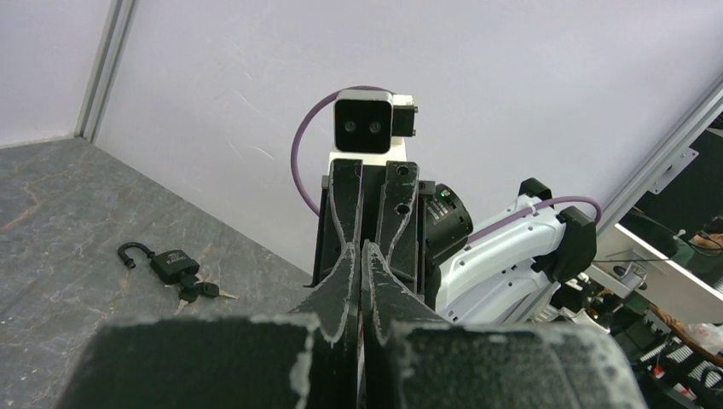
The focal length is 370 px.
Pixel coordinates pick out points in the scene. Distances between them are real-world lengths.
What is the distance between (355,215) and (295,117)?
582 mm

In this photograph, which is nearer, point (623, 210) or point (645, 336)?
point (623, 210)

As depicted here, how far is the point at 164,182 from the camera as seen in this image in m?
0.825

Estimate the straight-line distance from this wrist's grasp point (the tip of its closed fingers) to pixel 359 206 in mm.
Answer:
76

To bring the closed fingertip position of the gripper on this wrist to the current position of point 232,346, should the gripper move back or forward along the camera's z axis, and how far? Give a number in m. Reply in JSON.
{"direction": "back", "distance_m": 0.117}

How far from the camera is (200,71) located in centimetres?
74.2

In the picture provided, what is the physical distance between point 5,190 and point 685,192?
1.270 metres

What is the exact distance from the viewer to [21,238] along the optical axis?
0.503 m

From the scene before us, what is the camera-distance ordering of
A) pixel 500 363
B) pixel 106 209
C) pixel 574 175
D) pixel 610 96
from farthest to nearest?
pixel 574 175, pixel 610 96, pixel 106 209, pixel 500 363

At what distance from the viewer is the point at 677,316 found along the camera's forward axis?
0.932m

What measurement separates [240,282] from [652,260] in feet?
2.986

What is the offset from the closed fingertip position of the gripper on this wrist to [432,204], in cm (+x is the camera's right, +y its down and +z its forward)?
(5.8, -1.9, 17.1)

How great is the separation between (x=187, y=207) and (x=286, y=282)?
0.261 metres

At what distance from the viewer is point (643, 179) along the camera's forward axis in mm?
707

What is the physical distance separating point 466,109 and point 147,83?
2.142 feet

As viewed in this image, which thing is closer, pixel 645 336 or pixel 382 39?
pixel 382 39

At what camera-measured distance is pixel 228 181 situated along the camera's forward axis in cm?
80.8

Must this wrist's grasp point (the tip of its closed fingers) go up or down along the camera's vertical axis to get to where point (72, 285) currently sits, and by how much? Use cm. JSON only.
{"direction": "down", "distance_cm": 8.8}

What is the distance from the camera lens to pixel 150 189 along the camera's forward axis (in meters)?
0.744

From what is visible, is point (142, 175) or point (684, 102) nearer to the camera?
point (684, 102)

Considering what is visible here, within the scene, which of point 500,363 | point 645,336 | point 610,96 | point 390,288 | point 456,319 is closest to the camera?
point 500,363

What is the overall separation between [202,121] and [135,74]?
0.541 feet

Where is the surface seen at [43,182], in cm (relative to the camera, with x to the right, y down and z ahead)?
(-53.7, -3.9, 60.5)

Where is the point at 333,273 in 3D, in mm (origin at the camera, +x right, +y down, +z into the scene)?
(-10, 20, 109)

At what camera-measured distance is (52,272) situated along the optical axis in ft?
1.595

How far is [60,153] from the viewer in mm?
691

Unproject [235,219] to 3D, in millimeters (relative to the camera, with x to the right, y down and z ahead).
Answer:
(-296, 30, 827)
